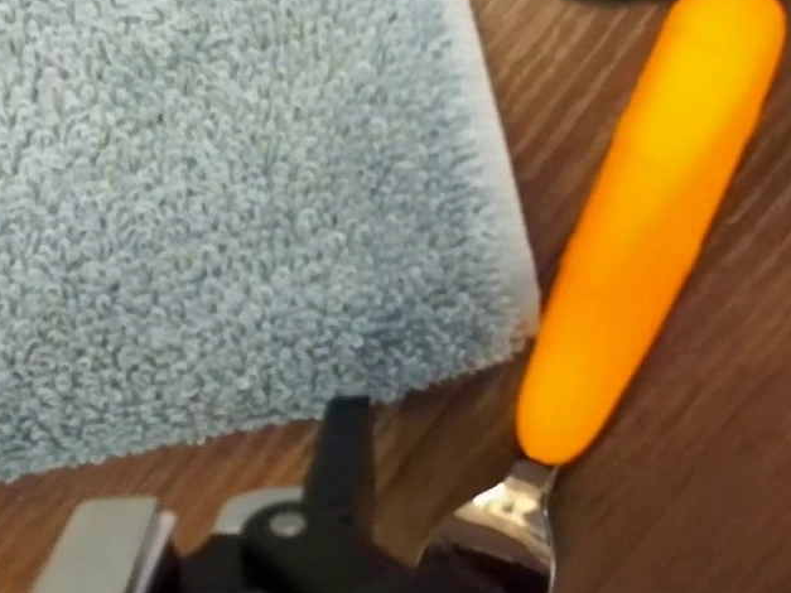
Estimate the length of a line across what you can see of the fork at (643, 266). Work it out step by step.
Actual size: about 2.1 cm
Opposite edges: (573, 234), (682, 284)
Apparent size = sqrt((682 - 573)^2 + (284 - 234)^2) = 120 px
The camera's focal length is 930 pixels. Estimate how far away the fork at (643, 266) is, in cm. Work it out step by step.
Depth = focal length * actual size / apparent size = 930 * 2.1 / 120 = 16.3 cm
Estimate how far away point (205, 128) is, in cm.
15.8
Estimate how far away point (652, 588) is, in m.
0.180
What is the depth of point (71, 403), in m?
0.161
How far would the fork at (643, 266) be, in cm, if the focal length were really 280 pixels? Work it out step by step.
Depth = focal length * actual size / apparent size = 280 * 2.1 / 120 = 4.9 cm
